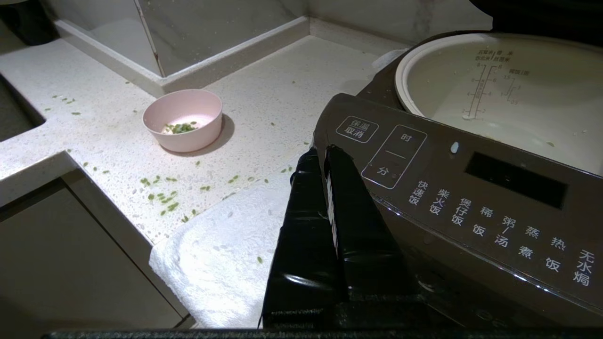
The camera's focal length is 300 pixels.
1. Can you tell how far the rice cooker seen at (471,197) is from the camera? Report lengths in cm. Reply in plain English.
Approximately 14.5 cm.
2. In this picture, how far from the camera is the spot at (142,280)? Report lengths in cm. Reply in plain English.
76.5 cm.
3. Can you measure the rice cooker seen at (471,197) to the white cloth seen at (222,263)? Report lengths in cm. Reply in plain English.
26.0 cm
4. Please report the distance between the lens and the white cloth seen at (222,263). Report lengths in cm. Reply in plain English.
That's 32.5 cm.
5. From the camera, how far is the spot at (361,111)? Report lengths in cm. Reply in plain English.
Estimated at 19.6 cm.
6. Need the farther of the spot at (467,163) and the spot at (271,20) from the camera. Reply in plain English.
Looks like the spot at (271,20).
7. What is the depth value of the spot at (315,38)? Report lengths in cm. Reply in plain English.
Roughly 73.5 cm from the viewpoint.
